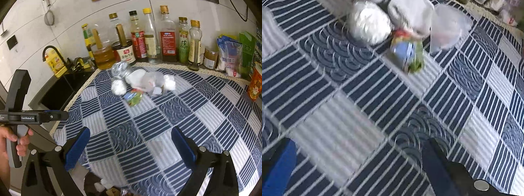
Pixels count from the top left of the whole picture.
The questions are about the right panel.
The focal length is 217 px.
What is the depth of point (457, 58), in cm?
33.6
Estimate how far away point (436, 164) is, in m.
0.09
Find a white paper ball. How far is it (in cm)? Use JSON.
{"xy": [369, 21], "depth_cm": 24.4}
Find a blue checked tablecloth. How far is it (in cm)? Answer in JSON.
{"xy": [345, 111], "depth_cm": 22.5}
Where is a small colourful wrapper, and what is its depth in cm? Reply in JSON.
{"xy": [407, 52], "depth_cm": 26.3}
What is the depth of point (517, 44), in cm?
48.6
